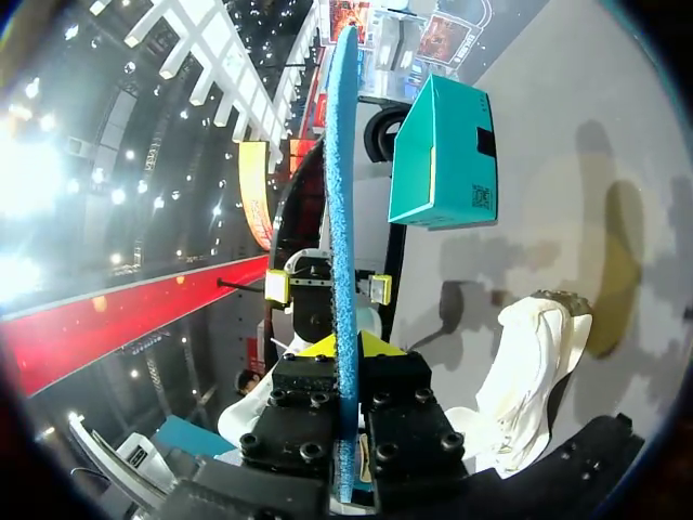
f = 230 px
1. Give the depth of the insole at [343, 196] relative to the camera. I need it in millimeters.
72 mm
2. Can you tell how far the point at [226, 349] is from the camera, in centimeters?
571.7 cm
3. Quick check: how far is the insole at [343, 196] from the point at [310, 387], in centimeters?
6.8 cm
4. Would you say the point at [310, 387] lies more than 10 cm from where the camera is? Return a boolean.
false
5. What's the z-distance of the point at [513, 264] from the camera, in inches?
12.2 in
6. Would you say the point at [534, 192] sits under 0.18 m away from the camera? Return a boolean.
false
